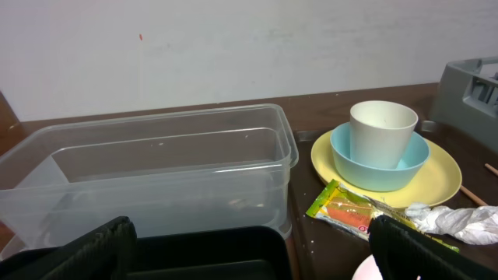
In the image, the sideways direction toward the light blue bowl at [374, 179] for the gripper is right.
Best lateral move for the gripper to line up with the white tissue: right.
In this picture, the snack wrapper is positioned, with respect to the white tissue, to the left.
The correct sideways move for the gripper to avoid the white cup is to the left.
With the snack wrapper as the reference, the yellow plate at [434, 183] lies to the right in the picture.
